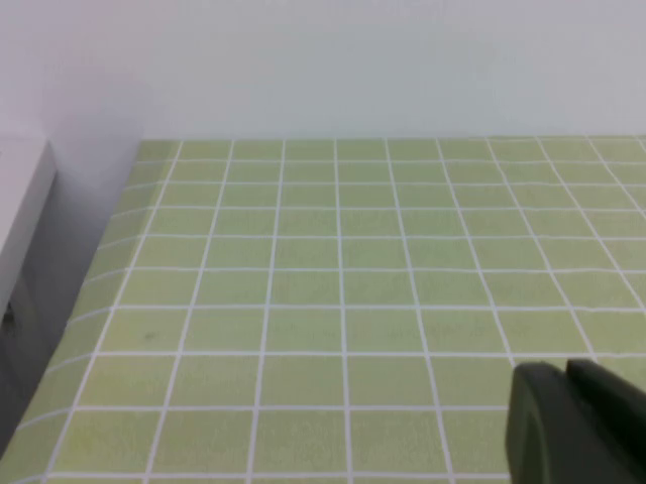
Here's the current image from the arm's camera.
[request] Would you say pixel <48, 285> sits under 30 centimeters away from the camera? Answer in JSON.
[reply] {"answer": false}
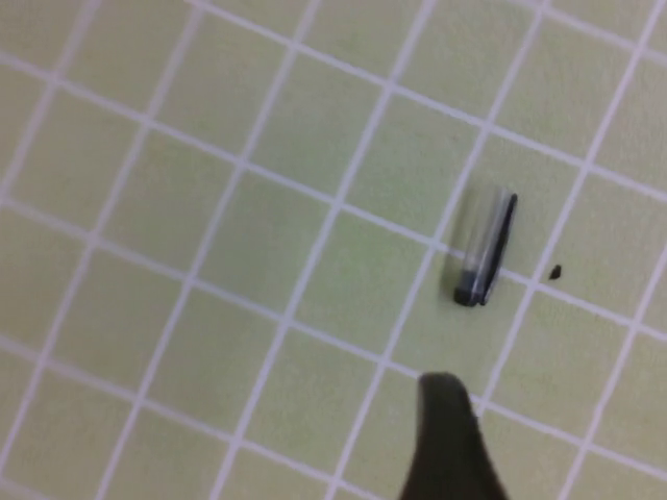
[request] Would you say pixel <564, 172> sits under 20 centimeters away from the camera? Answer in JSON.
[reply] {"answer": false}
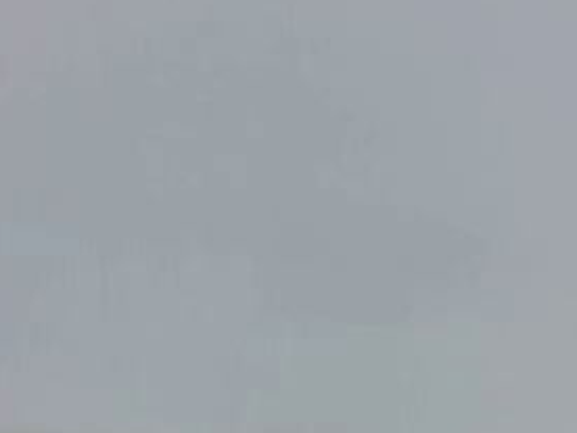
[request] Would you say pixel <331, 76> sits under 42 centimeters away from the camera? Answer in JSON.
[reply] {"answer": false}
